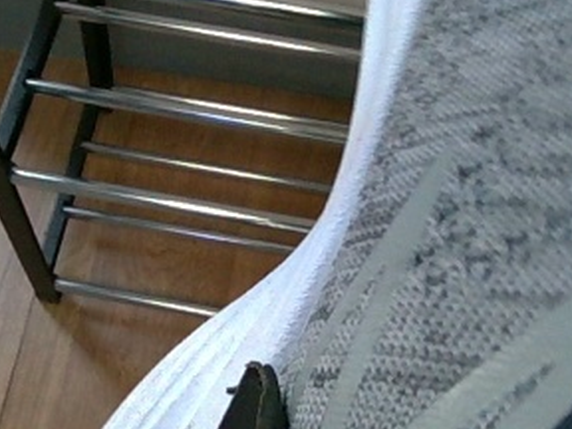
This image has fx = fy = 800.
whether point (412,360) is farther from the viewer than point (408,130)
no

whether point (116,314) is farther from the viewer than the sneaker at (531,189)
yes

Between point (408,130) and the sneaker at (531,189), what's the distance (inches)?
0.9 inches

